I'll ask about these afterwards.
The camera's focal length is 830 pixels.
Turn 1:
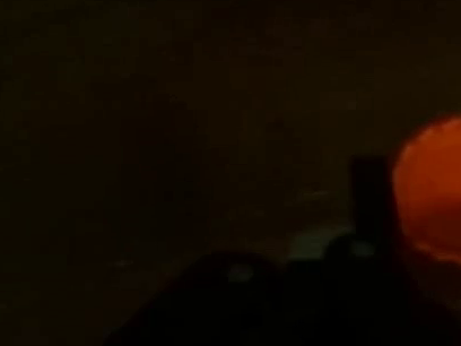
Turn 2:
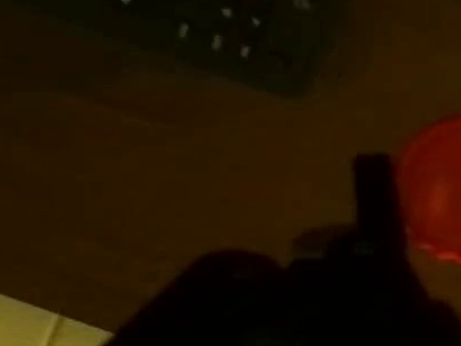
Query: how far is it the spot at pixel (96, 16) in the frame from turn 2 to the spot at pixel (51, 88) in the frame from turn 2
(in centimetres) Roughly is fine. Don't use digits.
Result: Seven centimetres
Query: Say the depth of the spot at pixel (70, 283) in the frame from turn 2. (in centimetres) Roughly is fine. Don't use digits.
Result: Thirty-five centimetres
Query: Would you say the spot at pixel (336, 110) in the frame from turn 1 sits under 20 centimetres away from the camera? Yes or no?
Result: No
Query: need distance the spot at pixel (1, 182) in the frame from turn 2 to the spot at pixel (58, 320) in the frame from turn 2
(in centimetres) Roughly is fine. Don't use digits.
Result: Eight centimetres
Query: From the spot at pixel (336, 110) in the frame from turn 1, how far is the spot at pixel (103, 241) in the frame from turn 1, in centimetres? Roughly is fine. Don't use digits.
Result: Eleven centimetres
